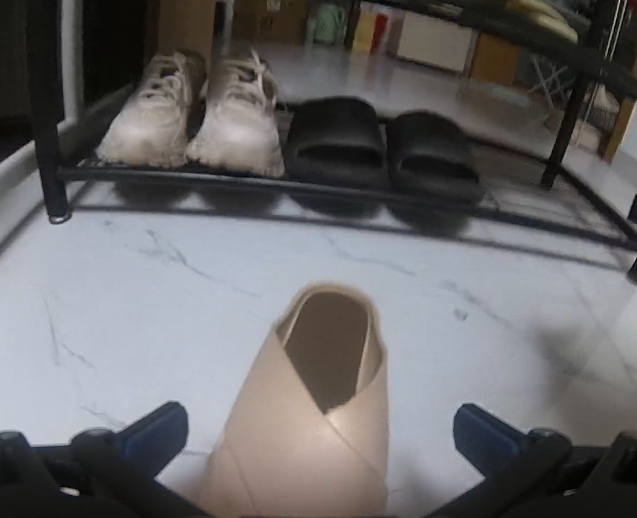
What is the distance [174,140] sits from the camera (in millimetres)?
407

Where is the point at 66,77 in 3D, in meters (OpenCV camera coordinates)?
(-0.322, -0.247, 0.426)

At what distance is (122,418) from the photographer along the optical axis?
0.744 feet

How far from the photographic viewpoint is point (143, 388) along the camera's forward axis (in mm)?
250

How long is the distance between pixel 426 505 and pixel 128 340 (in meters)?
0.238

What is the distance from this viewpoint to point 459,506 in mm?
60

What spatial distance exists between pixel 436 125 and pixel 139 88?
36.5cm

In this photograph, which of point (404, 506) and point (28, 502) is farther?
point (404, 506)

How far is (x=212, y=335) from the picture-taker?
0.983 feet

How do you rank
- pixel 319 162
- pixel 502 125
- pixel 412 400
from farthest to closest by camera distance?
pixel 502 125 → pixel 319 162 → pixel 412 400

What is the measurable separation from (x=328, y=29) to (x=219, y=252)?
286.4cm

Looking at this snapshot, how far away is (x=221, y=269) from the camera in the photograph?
14.53 inches

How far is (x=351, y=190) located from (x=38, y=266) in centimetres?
32.5

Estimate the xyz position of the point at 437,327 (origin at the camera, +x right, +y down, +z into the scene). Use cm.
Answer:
(10.3, 5.8, 34.5)

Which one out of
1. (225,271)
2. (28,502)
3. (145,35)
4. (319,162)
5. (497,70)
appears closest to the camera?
(28,502)

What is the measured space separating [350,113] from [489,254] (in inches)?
9.41

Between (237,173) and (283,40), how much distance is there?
101.35 inches

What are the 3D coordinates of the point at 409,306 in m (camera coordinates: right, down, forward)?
(0.082, 0.042, 0.362)

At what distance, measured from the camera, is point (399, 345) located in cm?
32.0

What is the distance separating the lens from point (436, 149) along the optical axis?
466mm

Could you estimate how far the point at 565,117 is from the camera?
677mm

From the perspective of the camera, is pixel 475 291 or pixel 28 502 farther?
pixel 475 291

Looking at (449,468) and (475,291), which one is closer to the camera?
(449,468)
